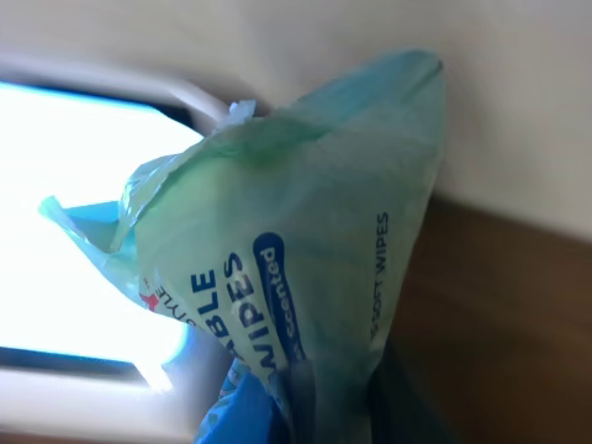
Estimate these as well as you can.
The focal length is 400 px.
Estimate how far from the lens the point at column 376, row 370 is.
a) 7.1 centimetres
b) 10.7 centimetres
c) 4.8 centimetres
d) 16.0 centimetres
a
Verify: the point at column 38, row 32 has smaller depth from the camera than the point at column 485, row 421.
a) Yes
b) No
b
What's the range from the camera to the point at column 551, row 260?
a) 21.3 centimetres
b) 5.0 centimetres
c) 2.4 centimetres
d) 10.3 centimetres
a
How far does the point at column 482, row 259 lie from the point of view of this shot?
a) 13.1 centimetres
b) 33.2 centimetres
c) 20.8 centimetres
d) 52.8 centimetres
c
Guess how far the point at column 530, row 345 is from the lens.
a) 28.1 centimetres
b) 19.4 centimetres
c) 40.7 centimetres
b
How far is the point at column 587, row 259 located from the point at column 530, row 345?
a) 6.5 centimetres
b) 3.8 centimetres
a
